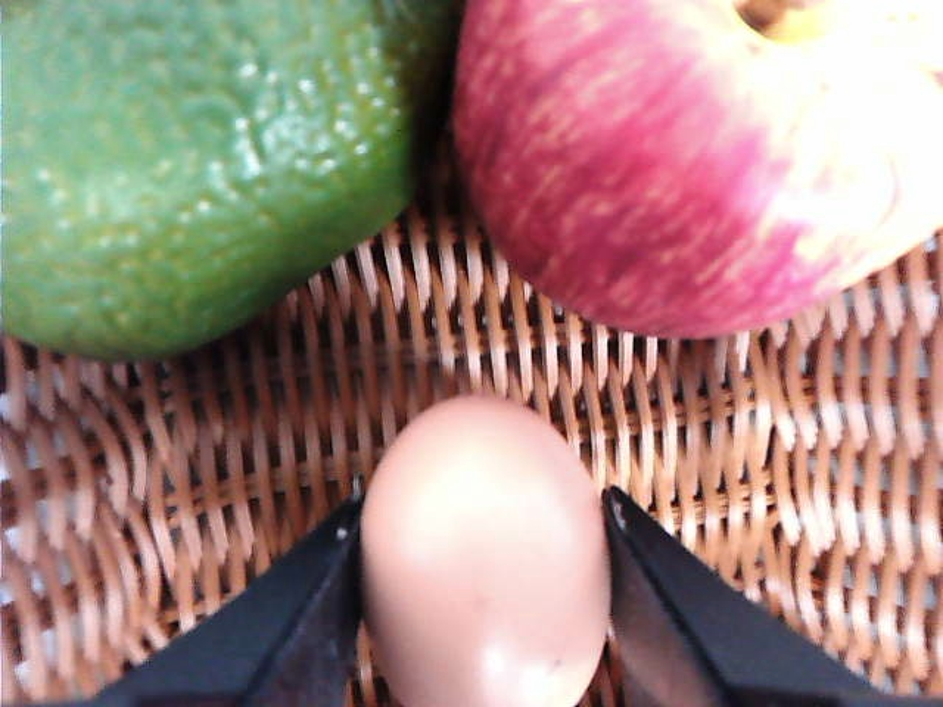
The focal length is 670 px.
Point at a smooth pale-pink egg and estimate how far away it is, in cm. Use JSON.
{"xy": [486, 558], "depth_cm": 10.0}
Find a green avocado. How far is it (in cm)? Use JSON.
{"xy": [204, 148], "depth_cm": 7.8}
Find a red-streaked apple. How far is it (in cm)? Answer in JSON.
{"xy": [688, 176], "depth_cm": 6.6}
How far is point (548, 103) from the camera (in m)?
0.070
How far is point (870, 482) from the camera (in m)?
0.124
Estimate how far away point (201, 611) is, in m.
0.134
